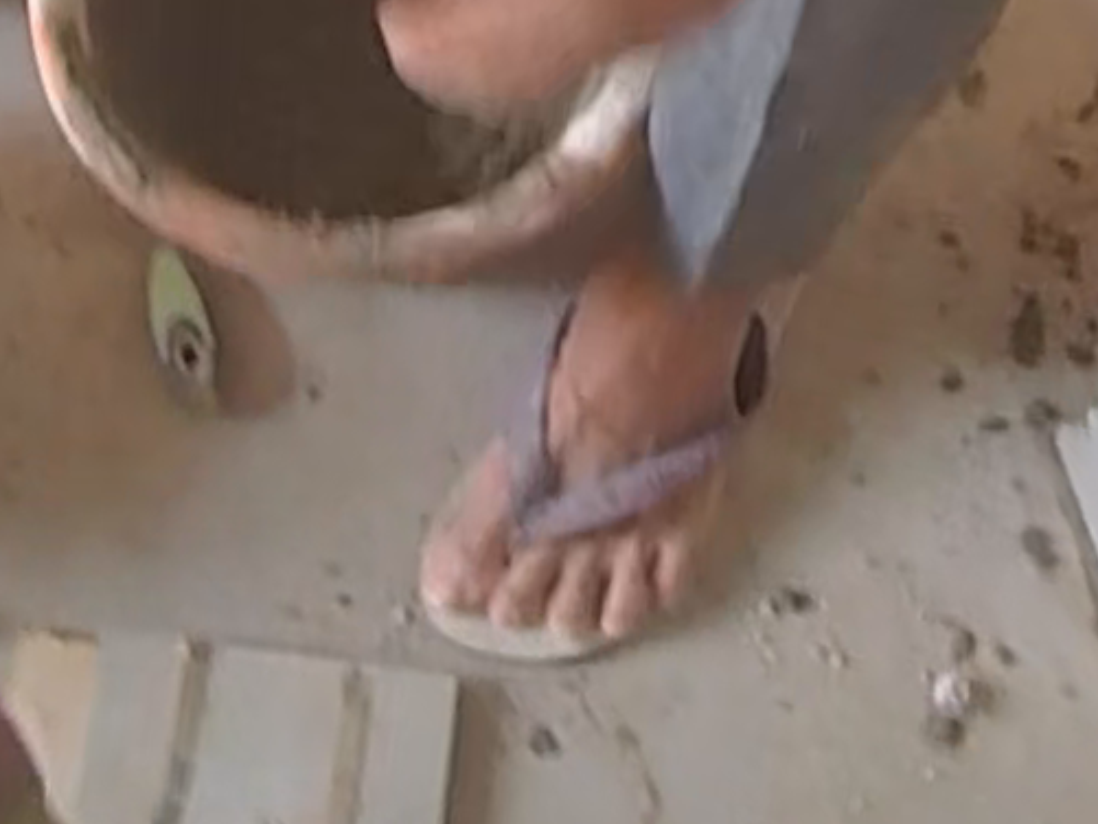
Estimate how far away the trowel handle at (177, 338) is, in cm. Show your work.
Edges: (161, 244), (203, 411)
Actual size ≈ 8.0 cm
Apparent size = sqrt((203 - 161)^2 + (411 - 244)^2) = 172 px
Focal length ≈ 1590 px
Distance = focal length * actual size / apparent size = 1590 * 8.0 / 172 = 74.0 cm
